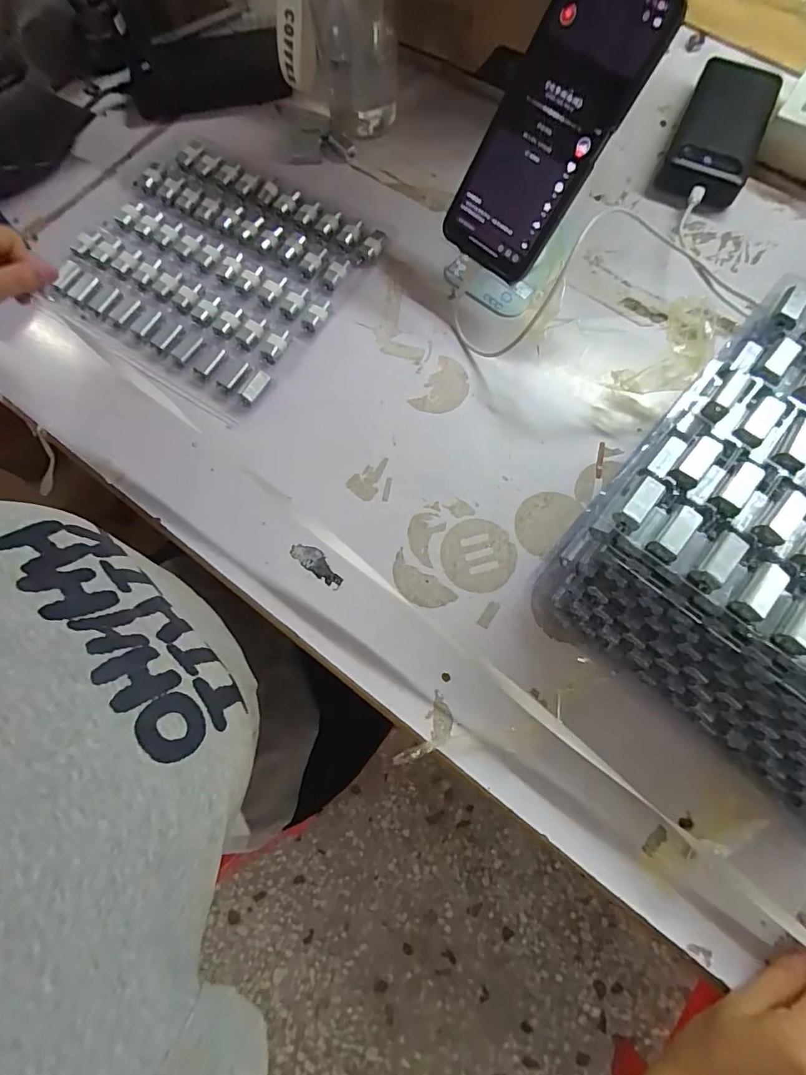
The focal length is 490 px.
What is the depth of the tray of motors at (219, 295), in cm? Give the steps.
Edge pixels: (136, 178), (331, 317)
True size ≈ 21.0 cm
Size in pixels = √((331 - 136)² + (317 - 178)²) = 239 px
Distance = focal length · true size / size in pixels = 490 · 21.0 / 239 = 43.1 cm
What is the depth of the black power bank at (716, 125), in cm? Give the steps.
Edge pixels: (743, 63), (686, 197)
True size ≈ 13.6 cm
Size in pixels = √((743 - 686)² + (197 - 63)²) = 146 px
Distance = focal length · true size / size in pixels = 490 · 13.6 / 146 = 45.6 cm
